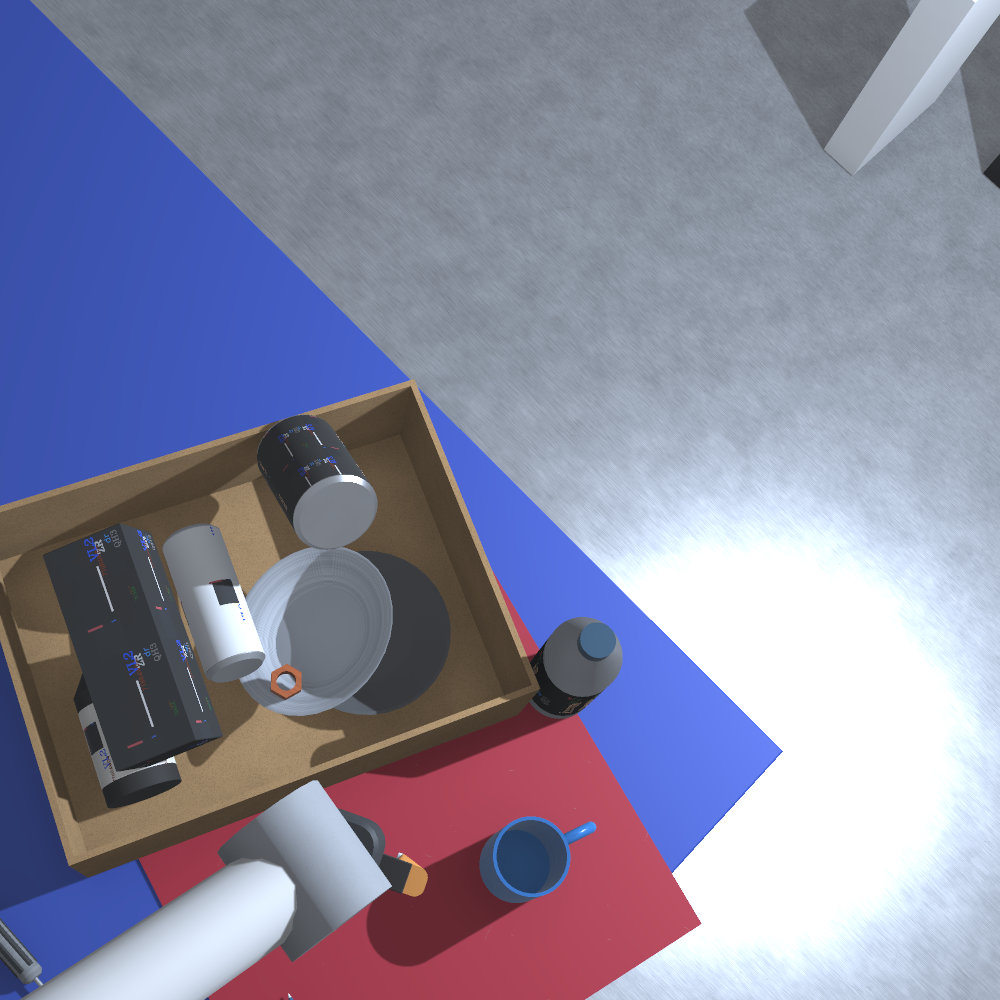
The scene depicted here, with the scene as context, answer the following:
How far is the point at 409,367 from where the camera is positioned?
2206 mm

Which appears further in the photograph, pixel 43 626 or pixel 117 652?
pixel 43 626

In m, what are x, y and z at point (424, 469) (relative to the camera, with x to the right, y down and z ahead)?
(-0.071, -0.029, 1.316)

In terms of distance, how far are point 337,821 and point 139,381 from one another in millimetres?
747

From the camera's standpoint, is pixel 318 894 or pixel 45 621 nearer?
pixel 318 894

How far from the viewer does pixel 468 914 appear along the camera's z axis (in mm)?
1234

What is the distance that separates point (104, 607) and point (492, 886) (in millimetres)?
408

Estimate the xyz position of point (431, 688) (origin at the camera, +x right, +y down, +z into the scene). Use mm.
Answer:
(-63, 173, 1292)

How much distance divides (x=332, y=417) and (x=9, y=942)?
0.52m

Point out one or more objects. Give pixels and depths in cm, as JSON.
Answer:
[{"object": "can", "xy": [213, 603], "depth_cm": 120.5}, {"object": "box", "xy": [132, 646], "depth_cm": 111.4}]

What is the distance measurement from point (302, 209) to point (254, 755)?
1239mm

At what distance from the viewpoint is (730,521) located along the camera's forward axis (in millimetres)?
2202

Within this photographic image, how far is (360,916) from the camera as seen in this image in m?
1.22

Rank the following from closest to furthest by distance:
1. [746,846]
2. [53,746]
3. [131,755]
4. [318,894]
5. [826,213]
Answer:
1. [318,894]
2. [131,755]
3. [53,746]
4. [746,846]
5. [826,213]

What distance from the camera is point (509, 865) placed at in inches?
49.19

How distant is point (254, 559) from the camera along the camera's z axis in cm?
130.7

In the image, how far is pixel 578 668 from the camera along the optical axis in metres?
1.17

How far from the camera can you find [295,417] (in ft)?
4.01
